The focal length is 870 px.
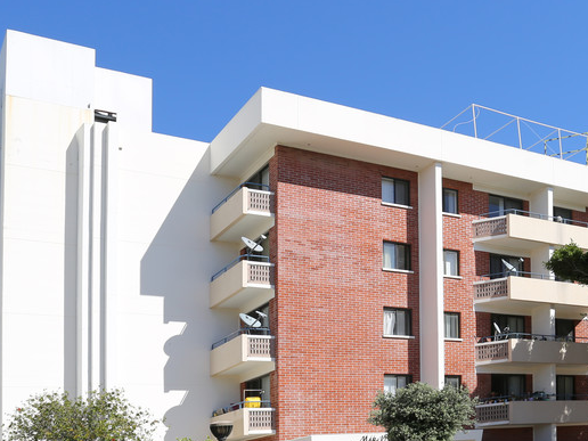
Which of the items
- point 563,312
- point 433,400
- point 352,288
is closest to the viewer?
point 433,400

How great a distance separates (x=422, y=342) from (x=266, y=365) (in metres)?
6.14

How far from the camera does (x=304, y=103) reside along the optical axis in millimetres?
30912

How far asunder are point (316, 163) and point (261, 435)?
395 inches

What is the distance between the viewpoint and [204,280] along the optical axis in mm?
34173

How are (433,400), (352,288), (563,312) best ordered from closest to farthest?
(433,400) → (352,288) → (563,312)

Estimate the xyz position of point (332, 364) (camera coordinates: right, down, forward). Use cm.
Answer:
(135, 508, 3051)

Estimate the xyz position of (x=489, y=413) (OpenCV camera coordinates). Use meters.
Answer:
(7.66, 7.55, 33.25)

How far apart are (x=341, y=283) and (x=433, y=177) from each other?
18.9ft

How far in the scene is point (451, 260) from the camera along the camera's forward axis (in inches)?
1363

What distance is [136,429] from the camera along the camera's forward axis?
28.1m

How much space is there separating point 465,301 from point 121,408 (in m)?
14.5

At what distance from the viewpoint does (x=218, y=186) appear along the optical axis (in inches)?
1395

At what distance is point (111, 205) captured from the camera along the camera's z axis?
32.7 metres

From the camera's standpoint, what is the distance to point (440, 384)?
31.5 metres

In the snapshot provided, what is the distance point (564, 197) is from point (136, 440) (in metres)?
22.8

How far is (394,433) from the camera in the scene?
2474cm

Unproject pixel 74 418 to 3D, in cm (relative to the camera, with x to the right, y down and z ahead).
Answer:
(-610, 554, 2446)

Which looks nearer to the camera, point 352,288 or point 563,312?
point 352,288

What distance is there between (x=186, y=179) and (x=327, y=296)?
7.81m

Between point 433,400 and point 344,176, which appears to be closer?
point 433,400

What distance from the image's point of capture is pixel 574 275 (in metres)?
30.9
